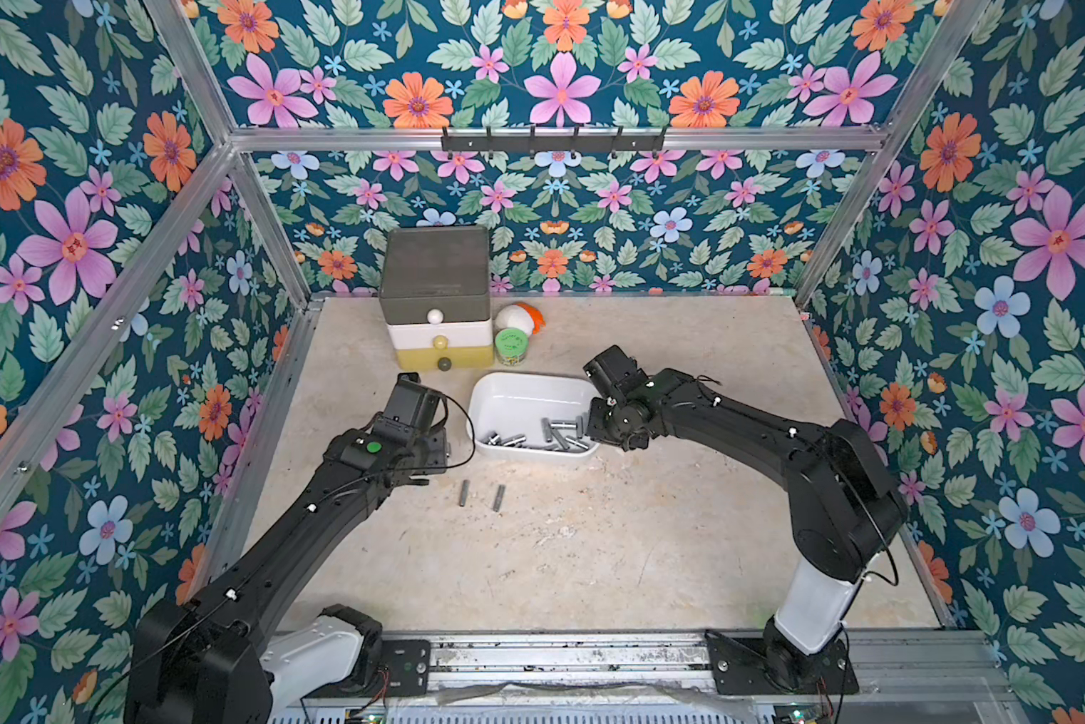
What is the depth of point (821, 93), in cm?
90.1
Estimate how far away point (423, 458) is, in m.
0.703
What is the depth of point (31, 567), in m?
0.605
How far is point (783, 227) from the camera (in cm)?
112.5
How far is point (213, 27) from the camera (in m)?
0.821
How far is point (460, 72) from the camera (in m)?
0.868
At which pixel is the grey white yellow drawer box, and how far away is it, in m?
(435, 293), 0.942 m
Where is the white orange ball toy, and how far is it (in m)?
(521, 316), 1.127 m
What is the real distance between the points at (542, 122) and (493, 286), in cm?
41.4
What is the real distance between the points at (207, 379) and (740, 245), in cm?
110.7
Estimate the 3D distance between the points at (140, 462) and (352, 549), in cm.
34.3
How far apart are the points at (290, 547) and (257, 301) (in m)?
0.771
